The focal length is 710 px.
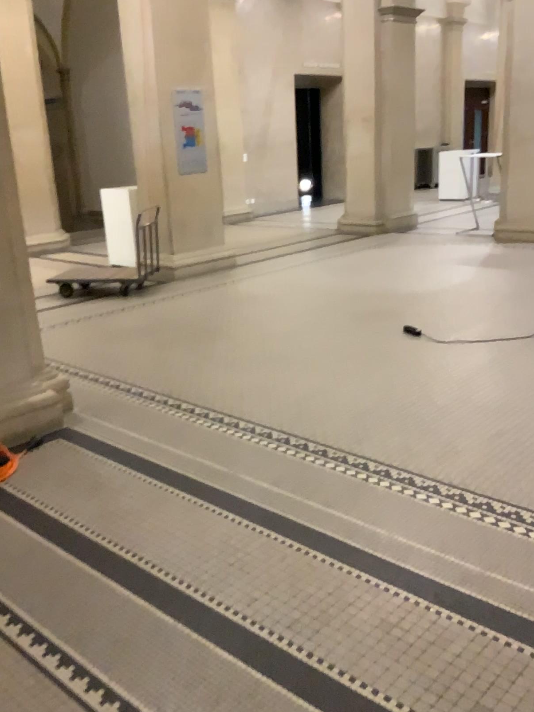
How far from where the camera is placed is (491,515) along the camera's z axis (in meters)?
2.93

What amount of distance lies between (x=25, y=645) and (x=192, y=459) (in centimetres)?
141

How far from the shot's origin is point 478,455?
11.3 ft

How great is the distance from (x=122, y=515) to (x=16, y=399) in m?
1.21

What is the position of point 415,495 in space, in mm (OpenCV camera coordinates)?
(645, 607, 3118)

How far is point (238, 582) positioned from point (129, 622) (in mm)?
408

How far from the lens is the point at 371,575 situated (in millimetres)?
2573

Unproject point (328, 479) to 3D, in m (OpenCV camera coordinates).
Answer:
(0.29, 0.57, 3.31)

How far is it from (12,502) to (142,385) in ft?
4.93

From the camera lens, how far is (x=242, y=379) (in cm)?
466

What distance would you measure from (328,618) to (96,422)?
85.8 inches

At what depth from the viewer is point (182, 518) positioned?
303 centimetres

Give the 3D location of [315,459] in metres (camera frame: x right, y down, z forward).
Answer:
(0.24, 0.51, 3.52)

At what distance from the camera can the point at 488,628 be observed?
228 cm

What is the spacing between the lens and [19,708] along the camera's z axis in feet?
6.74

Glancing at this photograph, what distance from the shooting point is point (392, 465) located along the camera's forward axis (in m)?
3.41

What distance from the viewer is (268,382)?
4582 mm
